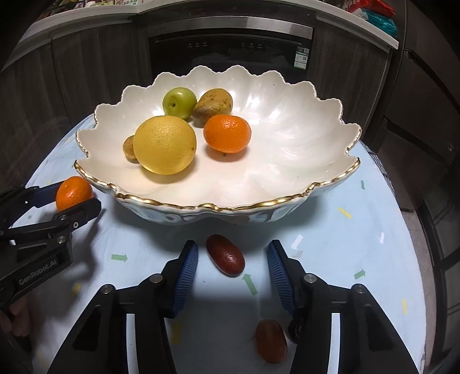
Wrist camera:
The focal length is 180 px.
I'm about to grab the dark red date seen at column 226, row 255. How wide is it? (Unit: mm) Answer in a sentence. The width of the dark red date seen at column 226, row 255 is 19 millimetres.
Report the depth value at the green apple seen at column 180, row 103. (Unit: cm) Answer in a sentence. From where the picture was taken, the green apple seen at column 180, row 103 is about 20.1 centimetres away.
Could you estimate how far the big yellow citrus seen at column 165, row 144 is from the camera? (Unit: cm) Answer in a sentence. In this image, the depth of the big yellow citrus seen at column 165, row 144 is roughly 12.6 centimetres.
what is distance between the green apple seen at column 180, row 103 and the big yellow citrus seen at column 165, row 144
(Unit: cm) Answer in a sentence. The green apple seen at column 180, row 103 and the big yellow citrus seen at column 165, row 144 sit about 11.3 centimetres from each other.
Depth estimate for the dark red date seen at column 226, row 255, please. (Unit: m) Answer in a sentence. The range from the camera to the dark red date seen at column 226, row 255 is 0.109 metres.
